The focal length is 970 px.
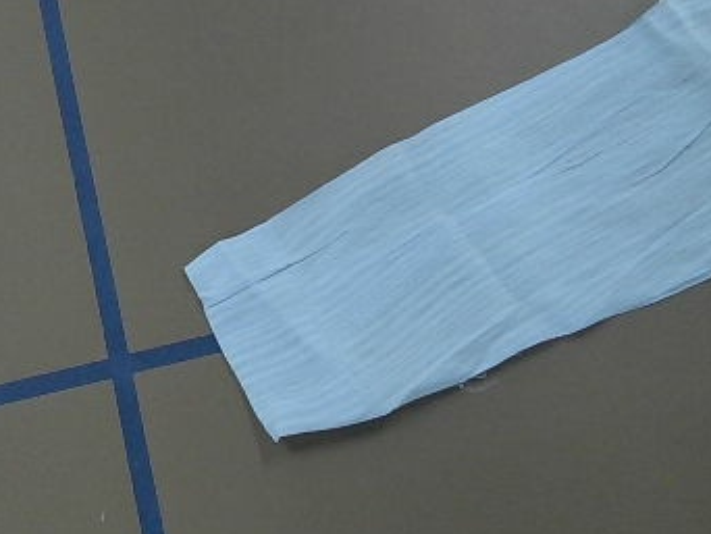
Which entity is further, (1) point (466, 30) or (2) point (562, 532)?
(1) point (466, 30)

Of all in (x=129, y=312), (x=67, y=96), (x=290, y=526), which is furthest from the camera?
(x=67, y=96)

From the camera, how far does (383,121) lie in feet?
1.662

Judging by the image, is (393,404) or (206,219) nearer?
(393,404)

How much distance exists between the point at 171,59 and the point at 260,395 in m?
0.190

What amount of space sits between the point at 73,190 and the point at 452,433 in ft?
0.731

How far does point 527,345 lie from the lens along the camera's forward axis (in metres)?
0.469

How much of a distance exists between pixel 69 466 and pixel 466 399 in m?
0.188

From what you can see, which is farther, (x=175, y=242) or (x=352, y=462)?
(x=175, y=242)

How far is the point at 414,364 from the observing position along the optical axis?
462 mm

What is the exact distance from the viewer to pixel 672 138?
513 millimetres

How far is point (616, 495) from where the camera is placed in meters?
0.450

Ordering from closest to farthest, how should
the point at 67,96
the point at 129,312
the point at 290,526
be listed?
the point at 290,526
the point at 129,312
the point at 67,96

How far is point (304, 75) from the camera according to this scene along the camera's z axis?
51.3 centimetres

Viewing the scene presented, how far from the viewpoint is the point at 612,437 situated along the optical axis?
0.459 m

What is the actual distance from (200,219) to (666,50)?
0.855 ft

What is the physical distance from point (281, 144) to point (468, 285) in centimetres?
12.0

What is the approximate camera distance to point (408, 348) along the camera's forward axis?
465mm

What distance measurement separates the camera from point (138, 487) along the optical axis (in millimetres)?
436

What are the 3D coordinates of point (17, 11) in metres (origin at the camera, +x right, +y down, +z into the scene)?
(-0.185, -0.141, 0.516)

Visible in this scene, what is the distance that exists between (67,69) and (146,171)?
7.6cm

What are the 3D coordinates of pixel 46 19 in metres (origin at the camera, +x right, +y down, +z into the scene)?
(-0.168, -0.136, 0.515)

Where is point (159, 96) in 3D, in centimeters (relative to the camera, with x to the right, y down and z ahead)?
(-10.4, -9.0, 50.3)
